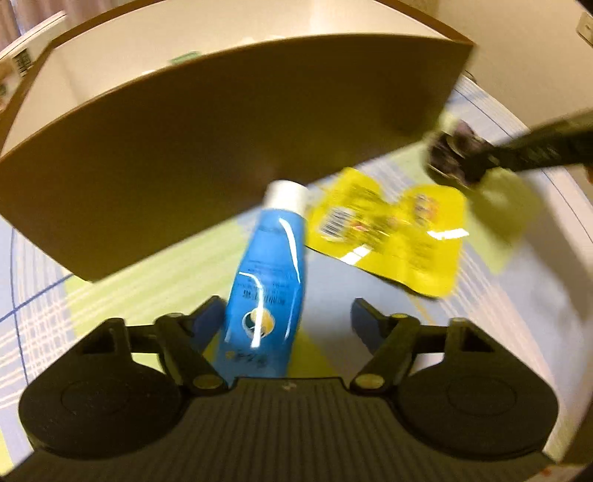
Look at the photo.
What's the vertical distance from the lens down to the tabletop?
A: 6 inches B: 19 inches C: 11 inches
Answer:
A: 6 inches
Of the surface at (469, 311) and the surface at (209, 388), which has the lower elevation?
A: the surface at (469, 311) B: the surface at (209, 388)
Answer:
A: the surface at (469, 311)
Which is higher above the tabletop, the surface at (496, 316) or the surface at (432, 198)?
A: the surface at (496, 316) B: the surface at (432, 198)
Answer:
B: the surface at (432, 198)
